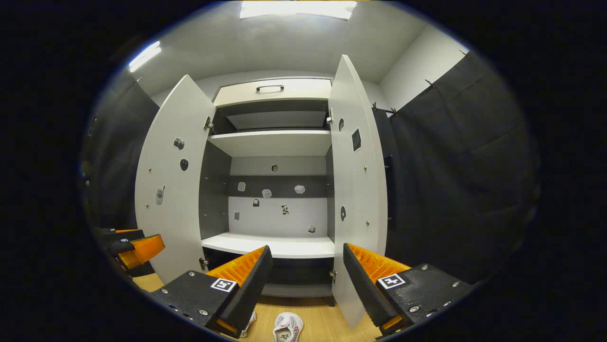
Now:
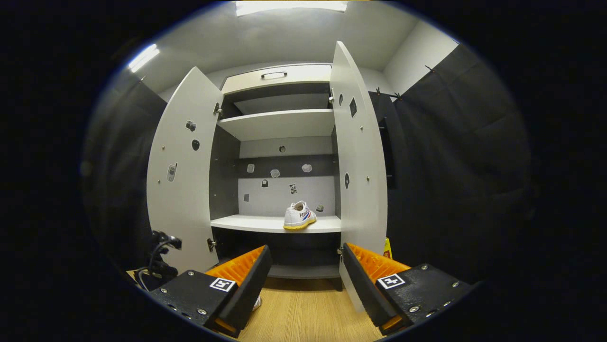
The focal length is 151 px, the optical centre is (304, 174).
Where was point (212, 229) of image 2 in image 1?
[203, 249]
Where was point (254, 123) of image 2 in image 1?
[247, 140]
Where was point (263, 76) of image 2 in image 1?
[259, 89]
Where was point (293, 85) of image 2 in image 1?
[290, 101]
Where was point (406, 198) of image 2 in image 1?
[398, 216]
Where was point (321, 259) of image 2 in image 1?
[314, 279]
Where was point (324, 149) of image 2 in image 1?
[318, 170]
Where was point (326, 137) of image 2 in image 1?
[320, 158]
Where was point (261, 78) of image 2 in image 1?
[256, 91]
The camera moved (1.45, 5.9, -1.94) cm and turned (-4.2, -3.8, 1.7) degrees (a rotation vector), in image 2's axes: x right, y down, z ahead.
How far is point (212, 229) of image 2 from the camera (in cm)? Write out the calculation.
In image 1: (203, 249)
Lens distortion: too large to triangulate
Estimated depth ≈ 48.7 cm
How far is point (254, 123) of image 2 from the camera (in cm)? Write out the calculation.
In image 1: (247, 140)
Lens distortion: too large to triangulate
Estimated depth ≈ 56.7 cm
